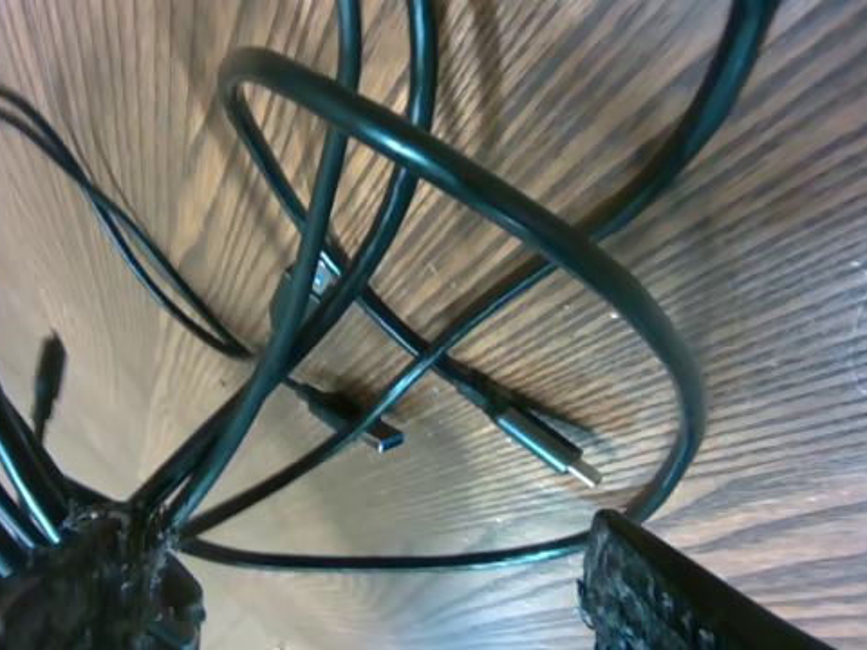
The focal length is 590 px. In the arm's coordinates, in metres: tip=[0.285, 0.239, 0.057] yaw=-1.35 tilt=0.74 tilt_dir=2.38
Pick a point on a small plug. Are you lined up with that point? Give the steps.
Small plug: pixel (519, 423)
Going straight down, the gripper lands at: (556, 306)
Error right in the picture ≈ 0.001 m
Error up in the picture ≈ -0.040 m
Picture right, in the arm's axes = (cos(yaw), sin(yaw)) = (cos(-1.35), sin(-1.35)) = (0.219, -0.976)
Picture up, in the arm's axes = (-sin(yaw), cos(yaw)) = (0.976, 0.219)
Move = error right × picture right + error up × picture up = 0.001 × (0.219, -0.976) + (-0.040) × (0.976, 0.219) = (-0.039, -0.010) m
Target = tip + move = (0.285, 0.239) + (-0.039, -0.010) = (0.246, 0.229) m
Distance to move = √((-0.039)² + (-0.010)²) = 0.040 m
Lined up (within 0.02 m)? 0.040 ≥ 0.02, so no
